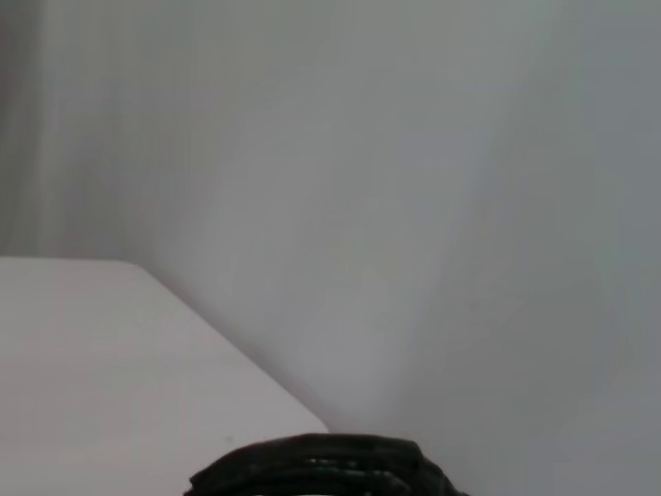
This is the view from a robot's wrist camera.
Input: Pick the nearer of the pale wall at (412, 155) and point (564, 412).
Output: point (564, 412)
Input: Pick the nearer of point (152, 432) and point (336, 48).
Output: point (152, 432)
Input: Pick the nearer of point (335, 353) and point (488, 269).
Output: point (488, 269)
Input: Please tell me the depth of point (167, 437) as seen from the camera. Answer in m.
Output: 0.444
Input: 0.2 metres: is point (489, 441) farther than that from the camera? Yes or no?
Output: yes
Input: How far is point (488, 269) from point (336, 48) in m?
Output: 0.247
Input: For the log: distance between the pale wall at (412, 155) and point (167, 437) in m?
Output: 0.275
